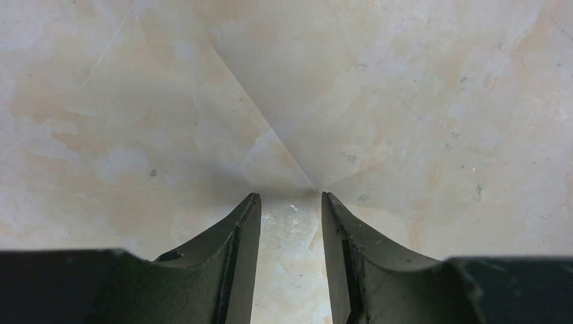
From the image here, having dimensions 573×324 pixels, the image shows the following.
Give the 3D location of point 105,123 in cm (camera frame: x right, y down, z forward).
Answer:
(-8.5, -1.8, 13.2)

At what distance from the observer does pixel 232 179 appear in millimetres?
148

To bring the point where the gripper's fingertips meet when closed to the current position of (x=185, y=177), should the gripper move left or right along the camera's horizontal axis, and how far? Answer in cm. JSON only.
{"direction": "left", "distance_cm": 5.3}

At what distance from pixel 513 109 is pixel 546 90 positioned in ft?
0.062

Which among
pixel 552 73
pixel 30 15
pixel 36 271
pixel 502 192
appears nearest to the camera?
pixel 36 271

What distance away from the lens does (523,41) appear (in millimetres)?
141

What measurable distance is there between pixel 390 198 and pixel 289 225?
0.190 feet

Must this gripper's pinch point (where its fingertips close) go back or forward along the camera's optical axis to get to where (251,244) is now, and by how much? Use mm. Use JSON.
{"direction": "back", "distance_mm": 41}

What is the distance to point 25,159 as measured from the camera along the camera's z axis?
13.4 centimetres

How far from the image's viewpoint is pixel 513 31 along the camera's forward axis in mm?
139

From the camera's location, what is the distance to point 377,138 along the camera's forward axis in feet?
0.489

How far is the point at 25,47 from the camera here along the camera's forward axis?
4.71 inches

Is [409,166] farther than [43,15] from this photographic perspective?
Yes

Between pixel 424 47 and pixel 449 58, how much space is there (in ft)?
0.047

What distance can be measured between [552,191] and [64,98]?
0.263 meters

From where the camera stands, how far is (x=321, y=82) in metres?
0.137

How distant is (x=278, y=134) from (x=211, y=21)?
57 mm

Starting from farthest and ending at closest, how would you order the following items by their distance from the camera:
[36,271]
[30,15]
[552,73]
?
1. [552,73]
2. [30,15]
3. [36,271]

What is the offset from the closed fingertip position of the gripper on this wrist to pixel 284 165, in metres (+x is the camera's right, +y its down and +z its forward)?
(-0.003, -0.018, -0.001)

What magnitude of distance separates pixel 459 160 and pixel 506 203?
4.6 cm

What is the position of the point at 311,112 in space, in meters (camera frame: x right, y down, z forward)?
(0.010, -0.024, 0.141)

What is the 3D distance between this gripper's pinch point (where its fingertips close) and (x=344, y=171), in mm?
32

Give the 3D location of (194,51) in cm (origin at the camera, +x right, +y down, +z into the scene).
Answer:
(-4.2, -4.8, 12.7)

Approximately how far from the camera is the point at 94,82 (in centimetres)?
12.6

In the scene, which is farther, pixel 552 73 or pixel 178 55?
pixel 552 73

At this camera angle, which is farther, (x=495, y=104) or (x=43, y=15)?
(x=495, y=104)

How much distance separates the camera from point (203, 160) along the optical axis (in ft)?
0.469
